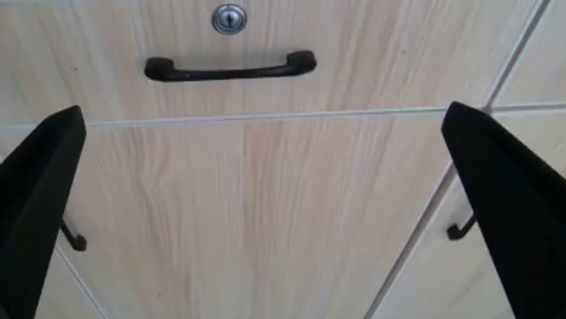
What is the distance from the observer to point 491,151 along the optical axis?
10.9cm

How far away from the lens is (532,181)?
0.099 m

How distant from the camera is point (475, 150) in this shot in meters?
0.114

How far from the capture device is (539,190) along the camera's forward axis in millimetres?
98

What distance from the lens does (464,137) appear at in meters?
0.119

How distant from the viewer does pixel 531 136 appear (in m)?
0.387
